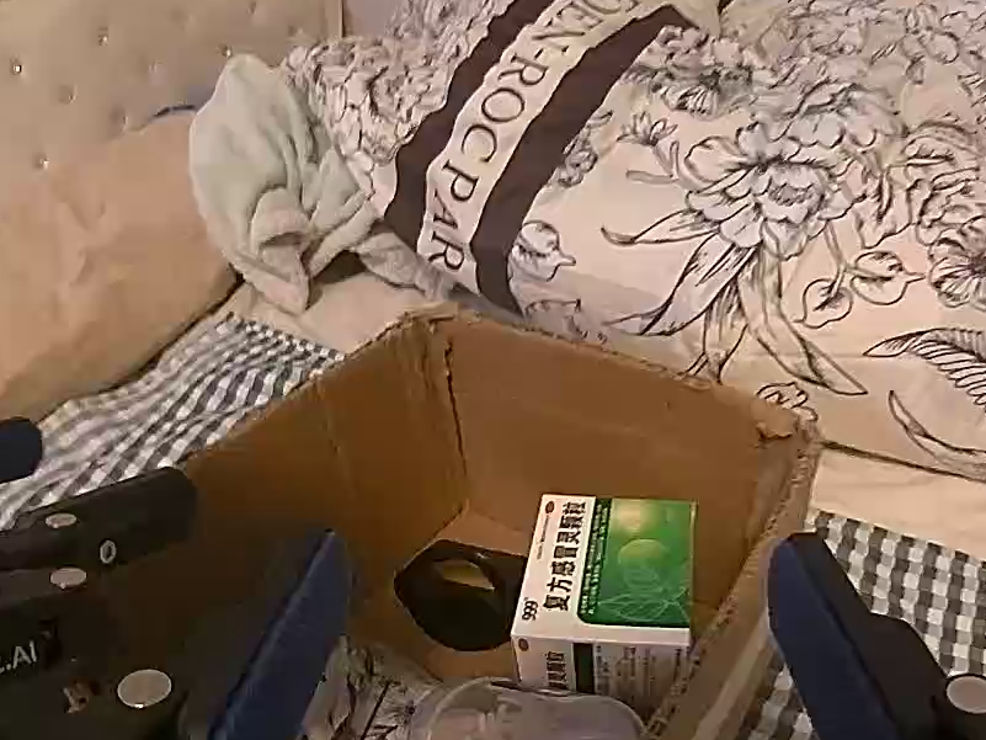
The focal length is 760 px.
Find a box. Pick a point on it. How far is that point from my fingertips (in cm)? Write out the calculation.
Where the fingertips would meet: pixel (566, 551), depth ~ 12.9 cm
Box: pixel (606, 589), depth ~ 32.2 cm
Ahead = object depth - fingertip depth = 32.2 - 12.9 = 19.3 cm
Right of the fingertips ~ 1.9 cm
Down from the fingertips ~ 7.2 cm
Distance = sqrt(ahead**2 + right**2 + down**2) = sqrt(19.3**2 + 1.9**2 + 7.2**2) = 20.7 cm
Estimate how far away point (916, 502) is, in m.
0.46
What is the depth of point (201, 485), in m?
0.31
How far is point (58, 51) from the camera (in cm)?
107.9
